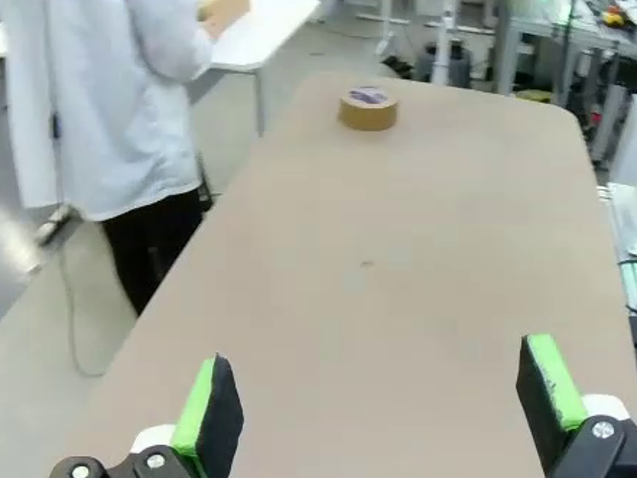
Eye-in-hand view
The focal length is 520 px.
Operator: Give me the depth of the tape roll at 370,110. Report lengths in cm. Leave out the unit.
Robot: 90.6
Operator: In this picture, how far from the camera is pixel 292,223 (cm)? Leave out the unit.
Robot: 73.4
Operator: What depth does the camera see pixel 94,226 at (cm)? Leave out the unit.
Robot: 206.3
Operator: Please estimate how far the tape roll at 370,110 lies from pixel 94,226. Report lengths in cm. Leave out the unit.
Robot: 156.1
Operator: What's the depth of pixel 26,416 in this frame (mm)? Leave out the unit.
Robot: 1393
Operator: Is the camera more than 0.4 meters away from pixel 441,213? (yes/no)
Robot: yes
